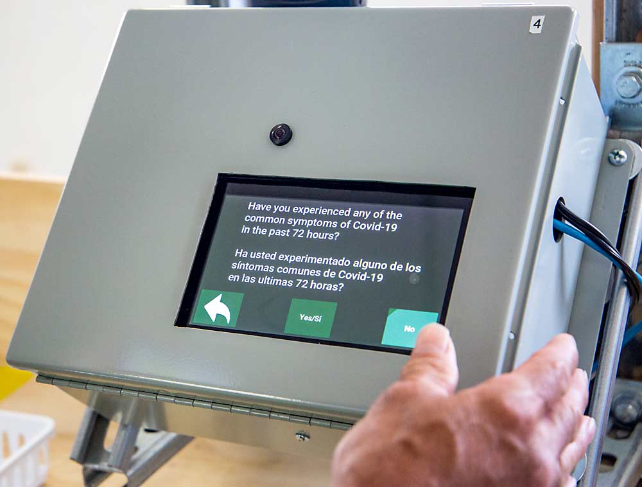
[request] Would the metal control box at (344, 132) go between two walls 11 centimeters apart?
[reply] no
